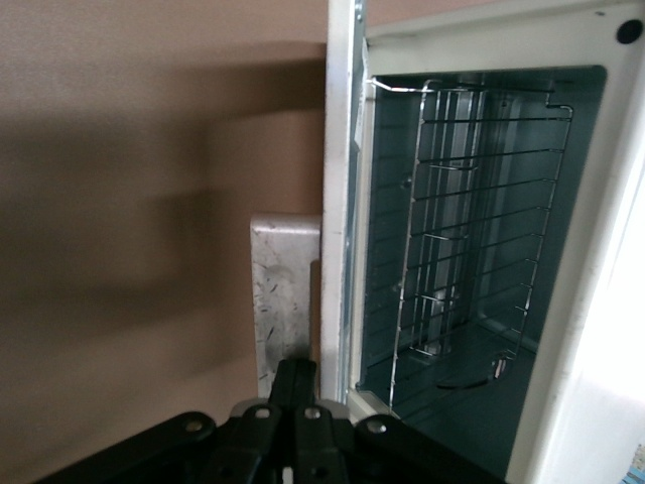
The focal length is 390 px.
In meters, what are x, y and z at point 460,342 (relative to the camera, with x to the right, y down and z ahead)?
(0.145, 0.109, 0.422)

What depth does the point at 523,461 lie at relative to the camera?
0.198m

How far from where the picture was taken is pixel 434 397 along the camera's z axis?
0.353 meters

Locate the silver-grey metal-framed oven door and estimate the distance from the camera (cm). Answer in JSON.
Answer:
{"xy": [339, 231], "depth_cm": 12.8}

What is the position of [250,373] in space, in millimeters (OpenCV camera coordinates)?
(-66, 112, 332)

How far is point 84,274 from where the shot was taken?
0.234m

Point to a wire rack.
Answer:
(474, 221)

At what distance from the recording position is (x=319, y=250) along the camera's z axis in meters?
0.140

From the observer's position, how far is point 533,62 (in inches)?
6.31

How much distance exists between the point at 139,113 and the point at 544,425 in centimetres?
27.3

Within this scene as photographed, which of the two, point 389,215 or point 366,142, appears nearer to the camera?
point 366,142

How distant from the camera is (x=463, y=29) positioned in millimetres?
185

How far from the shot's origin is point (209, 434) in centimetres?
10.1

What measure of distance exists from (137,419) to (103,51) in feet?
0.806

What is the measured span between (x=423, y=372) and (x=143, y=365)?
25.1 cm

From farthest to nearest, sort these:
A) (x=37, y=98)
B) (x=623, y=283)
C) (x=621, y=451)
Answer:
1. (x=621, y=451)
2. (x=37, y=98)
3. (x=623, y=283)

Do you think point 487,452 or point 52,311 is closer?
point 52,311

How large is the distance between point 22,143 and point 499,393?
1.321 feet

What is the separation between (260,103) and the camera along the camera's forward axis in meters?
0.267
